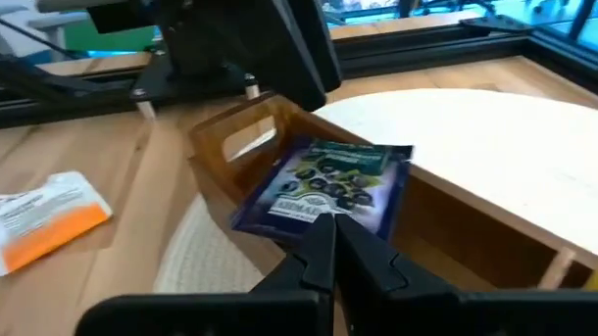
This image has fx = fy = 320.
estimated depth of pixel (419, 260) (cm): 16
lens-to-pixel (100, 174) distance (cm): 25
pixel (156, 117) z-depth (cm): 31
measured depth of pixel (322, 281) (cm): 6
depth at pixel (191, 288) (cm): 17
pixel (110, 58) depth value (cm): 46
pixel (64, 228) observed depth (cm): 21
